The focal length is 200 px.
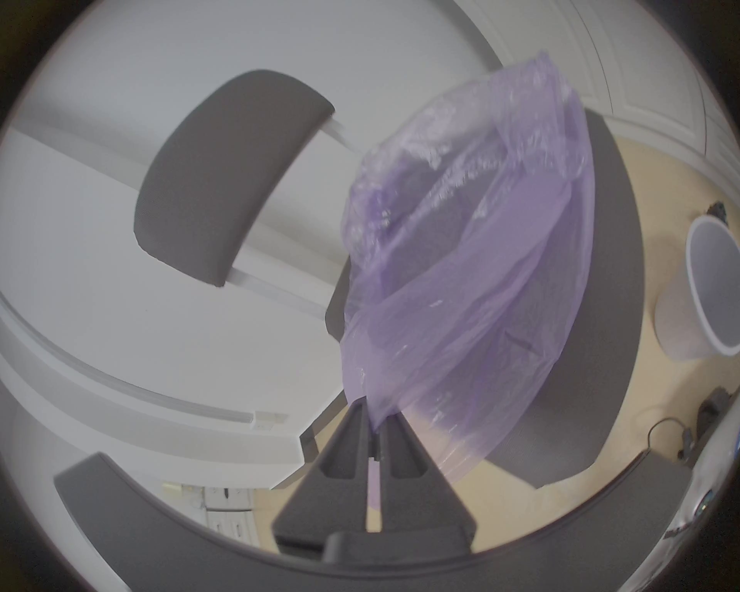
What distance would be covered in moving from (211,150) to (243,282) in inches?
8.34

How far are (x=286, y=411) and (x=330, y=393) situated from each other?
197 millimetres

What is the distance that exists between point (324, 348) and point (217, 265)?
0.427m

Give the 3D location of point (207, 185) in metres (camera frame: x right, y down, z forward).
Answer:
(-0.229, -0.159, 0.210)

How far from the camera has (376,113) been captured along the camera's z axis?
0.392 m

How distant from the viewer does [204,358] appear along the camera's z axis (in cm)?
45.0

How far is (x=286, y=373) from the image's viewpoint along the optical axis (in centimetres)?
59.3

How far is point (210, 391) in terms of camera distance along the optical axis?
509mm

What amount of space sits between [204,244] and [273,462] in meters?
0.928

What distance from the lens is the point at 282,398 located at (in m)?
0.646

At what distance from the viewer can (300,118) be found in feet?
0.847

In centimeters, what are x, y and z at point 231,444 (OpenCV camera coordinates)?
(-57.6, 61.3, 61.0)

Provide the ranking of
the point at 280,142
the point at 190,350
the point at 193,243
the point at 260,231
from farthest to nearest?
1. the point at 260,231
2. the point at 190,350
3. the point at 280,142
4. the point at 193,243

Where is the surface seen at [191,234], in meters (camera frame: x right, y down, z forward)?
(-0.247, -0.088, 0.212)

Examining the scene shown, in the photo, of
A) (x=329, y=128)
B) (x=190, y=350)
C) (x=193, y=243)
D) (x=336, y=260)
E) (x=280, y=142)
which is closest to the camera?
(x=193, y=243)

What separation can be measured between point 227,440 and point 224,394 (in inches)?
12.07

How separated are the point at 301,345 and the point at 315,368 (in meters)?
0.115

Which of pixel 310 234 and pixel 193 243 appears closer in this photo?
pixel 193 243

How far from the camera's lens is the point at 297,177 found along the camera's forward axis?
56.4 cm

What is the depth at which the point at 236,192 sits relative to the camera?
0.236 meters

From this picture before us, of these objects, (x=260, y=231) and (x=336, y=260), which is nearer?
(x=260, y=231)

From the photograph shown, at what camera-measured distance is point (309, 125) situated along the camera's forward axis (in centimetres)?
27.1

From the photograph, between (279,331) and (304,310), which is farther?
(279,331)
